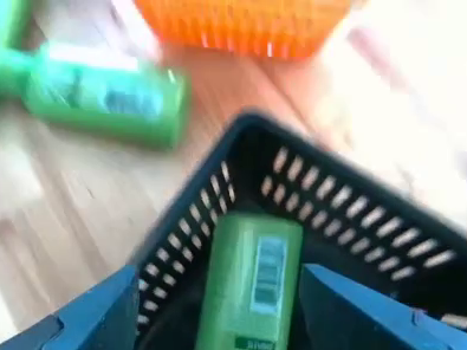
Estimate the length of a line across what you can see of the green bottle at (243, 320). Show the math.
True span ≈ 3.5 cm
Endpoints: (200, 315), (290, 327)
Span in pixels = √((290 - 200)² + (327 - 315)²) = 91 px
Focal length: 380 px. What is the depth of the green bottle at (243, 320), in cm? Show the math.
Depth = focal length · true span / span in pixels = 380 · 3.5 / 91 = 14.6 cm
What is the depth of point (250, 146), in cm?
15.1
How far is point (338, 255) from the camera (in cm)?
17.5
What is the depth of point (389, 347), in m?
0.066
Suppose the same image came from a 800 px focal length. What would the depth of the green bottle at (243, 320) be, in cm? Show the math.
Depth = focal length · true span / span in pixels = 800 · 3.5 / 91 = 30.8 cm
